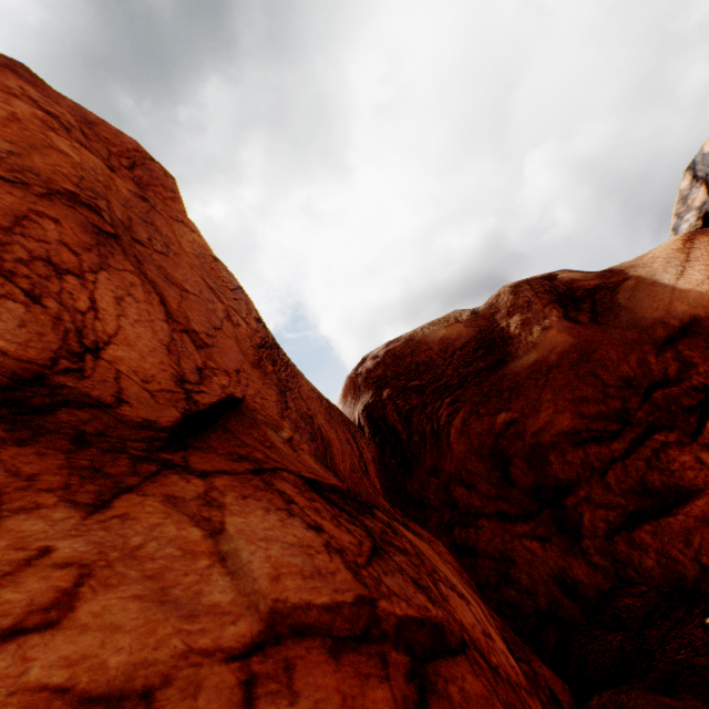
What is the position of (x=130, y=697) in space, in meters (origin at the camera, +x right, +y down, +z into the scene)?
(-0.92, 1.40, 1.45)

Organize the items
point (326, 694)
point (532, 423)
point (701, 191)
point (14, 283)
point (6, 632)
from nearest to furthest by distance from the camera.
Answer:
point (6, 632) < point (326, 694) < point (14, 283) < point (532, 423) < point (701, 191)

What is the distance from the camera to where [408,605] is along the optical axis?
2898mm

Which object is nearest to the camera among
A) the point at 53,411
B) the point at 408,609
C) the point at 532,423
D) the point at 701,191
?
the point at 408,609

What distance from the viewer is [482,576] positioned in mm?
10055

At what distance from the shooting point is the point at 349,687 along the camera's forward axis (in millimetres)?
1873

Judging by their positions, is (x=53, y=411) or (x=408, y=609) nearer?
(x=408, y=609)

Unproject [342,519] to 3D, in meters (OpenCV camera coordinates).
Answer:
(-0.12, 1.76, 3.78)

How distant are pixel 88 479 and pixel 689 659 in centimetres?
926

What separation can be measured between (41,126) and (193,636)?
8.15 metres

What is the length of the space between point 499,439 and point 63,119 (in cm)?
1249

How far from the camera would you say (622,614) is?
24.6 feet

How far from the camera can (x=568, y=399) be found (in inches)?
389

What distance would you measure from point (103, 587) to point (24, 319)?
10.1 feet

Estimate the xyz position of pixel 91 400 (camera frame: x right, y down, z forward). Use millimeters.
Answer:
(-2650, 463, 3570)

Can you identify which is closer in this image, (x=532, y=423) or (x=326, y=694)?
(x=326, y=694)

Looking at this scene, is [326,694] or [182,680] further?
[326,694]

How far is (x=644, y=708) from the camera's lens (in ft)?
18.4

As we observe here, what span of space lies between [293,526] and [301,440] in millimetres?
3019

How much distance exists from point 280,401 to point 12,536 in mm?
5080

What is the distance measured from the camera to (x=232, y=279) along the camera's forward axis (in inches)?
371

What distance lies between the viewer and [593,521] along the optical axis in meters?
8.67

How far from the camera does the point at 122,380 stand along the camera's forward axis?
161 inches
